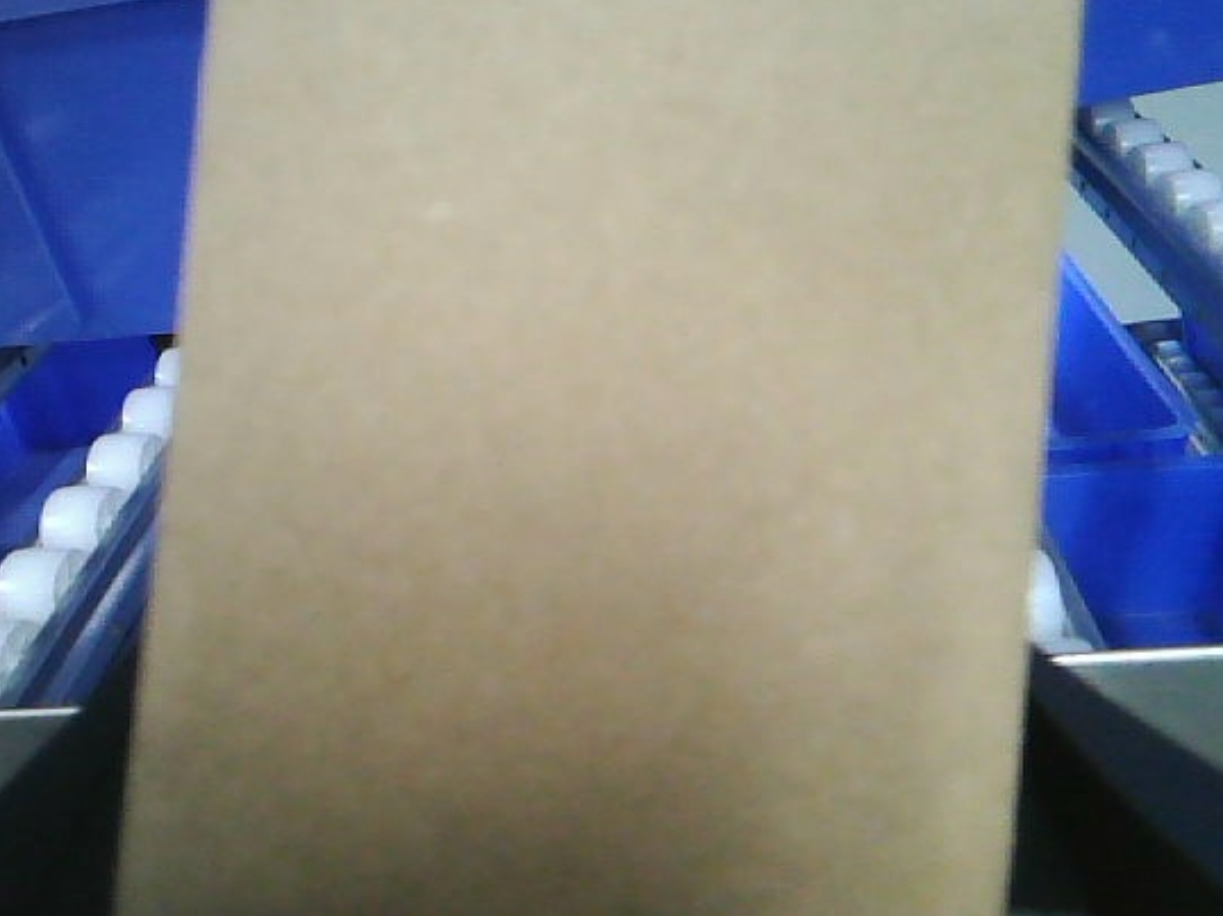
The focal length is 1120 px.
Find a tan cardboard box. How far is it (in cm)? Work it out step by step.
Position in the image: (605, 471)
Opposite edges: (189, 356), (1038, 428)
Size in the image = √((1038 - 189)² + (428 - 356)²) = 852 px
Physical size ≈ 5.5 cm
Distance = focal length · physical size / size in the image = 1120 · 5.5 / 852 = 7.2 cm
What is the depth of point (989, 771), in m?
0.072
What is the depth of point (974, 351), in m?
0.072
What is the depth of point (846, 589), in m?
0.072
